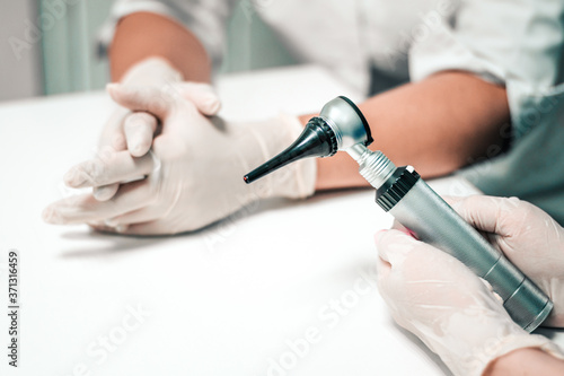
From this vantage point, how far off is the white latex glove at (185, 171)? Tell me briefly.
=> About 522 millimetres from the camera.
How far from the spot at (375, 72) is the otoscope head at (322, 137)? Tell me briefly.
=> Just about 370 millimetres.
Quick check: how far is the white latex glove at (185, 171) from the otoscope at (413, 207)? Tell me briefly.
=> My estimate is 165 millimetres.
